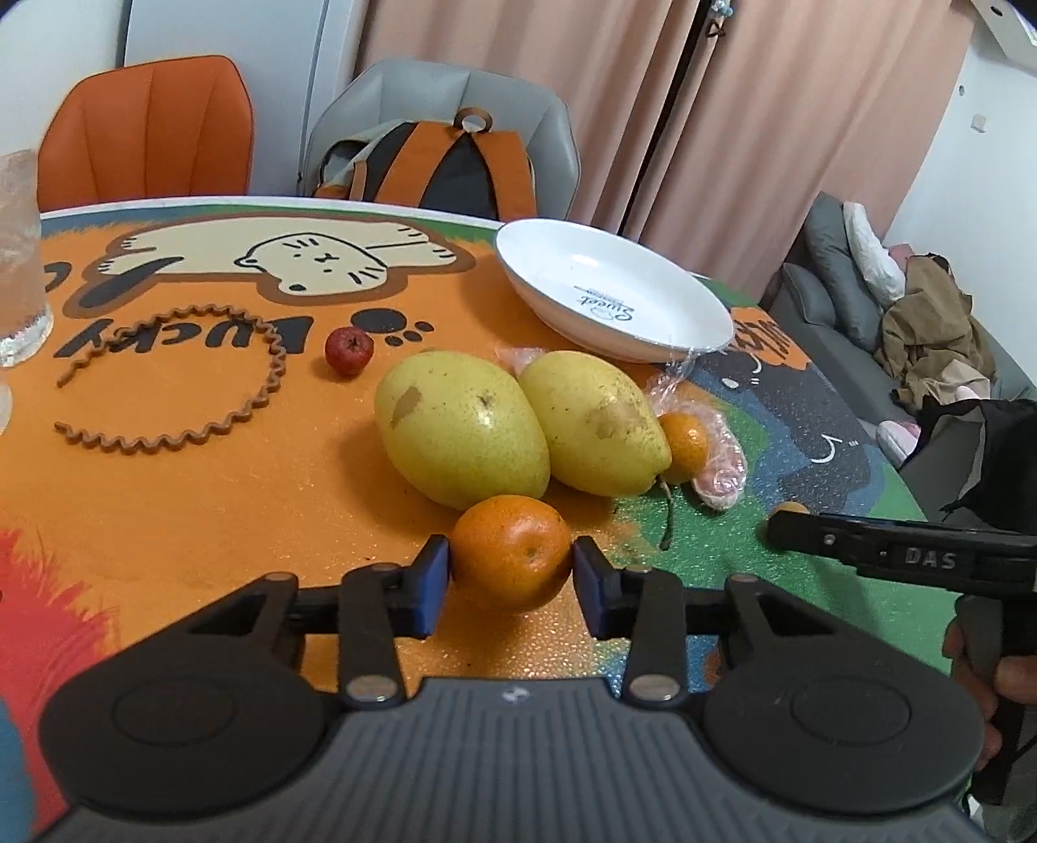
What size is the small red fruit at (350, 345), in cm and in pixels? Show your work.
True size ≈ 2.5 cm
Edge pixels: (334, 369), (361, 330)
Size in the image = √((361 − 334)² + (369 − 330)²) = 47 px
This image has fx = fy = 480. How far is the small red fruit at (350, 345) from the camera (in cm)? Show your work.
Depth = focal length × true size ÷ size in the image = 480 × 2.5 ÷ 47 = 25.5 cm
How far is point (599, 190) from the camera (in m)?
1.477
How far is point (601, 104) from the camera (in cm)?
128.6
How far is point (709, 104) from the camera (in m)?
1.256
